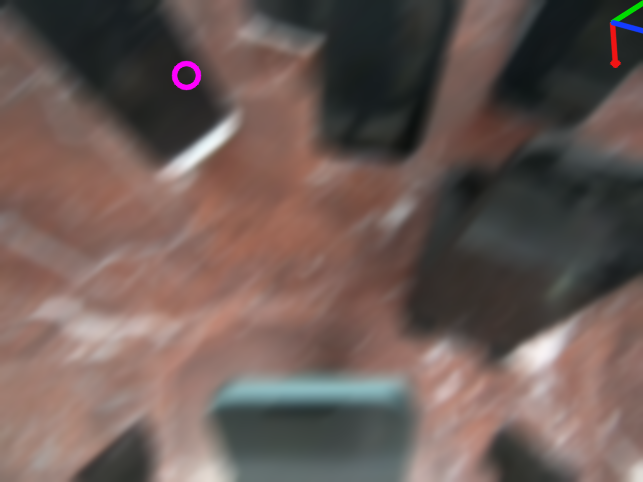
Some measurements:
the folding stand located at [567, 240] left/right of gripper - Right.
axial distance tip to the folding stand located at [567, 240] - 63 millimetres.
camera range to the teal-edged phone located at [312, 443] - 120 millimetres.
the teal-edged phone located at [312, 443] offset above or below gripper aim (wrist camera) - 25 millimetres down.
